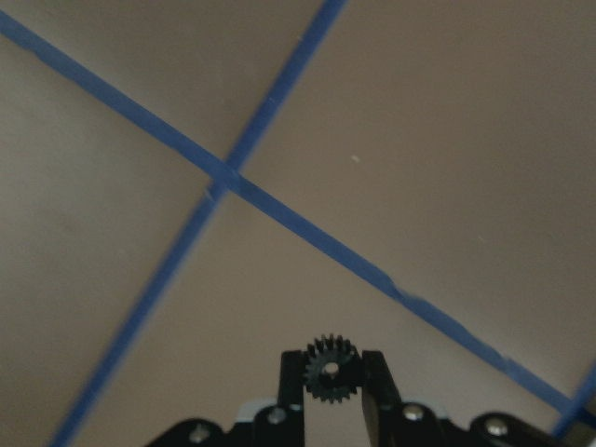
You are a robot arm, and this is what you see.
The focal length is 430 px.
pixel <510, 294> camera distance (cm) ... 25
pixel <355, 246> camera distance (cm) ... 24
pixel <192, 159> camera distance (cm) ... 24
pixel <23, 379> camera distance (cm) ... 25
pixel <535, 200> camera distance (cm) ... 24
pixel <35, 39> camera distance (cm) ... 23
